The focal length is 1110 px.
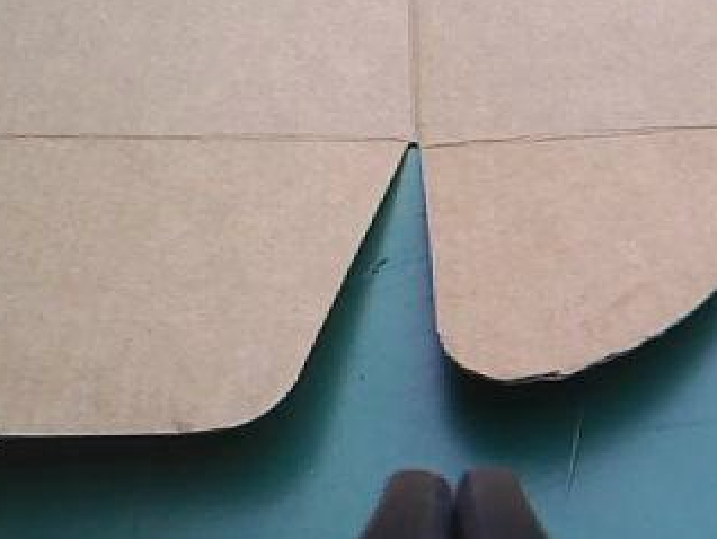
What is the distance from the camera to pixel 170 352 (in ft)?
0.872

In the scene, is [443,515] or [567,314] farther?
[567,314]

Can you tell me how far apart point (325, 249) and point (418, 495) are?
173mm

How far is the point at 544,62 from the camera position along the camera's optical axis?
1.027 ft

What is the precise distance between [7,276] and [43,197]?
0.025 metres

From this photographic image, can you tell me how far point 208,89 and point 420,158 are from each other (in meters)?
0.065

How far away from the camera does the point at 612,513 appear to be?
24.5 cm

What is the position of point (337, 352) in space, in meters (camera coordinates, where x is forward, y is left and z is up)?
(0.274, 0.005, -0.020)

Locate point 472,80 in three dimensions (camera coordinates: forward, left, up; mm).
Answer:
(311, -32, 53)

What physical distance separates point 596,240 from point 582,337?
0.030 meters

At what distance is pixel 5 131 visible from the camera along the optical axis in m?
0.314

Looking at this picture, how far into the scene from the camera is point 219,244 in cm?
28.4

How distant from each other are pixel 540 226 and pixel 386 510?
17.9 cm

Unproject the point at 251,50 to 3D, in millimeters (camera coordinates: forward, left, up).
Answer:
(325, 31, 63)

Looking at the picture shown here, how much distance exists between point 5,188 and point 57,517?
0.091 meters

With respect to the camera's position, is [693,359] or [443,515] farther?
[693,359]

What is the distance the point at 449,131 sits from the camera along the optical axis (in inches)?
11.85

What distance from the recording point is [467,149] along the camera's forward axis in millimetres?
296

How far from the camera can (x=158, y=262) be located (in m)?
0.283

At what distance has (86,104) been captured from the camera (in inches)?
12.52

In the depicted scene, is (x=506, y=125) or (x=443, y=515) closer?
(x=443, y=515)
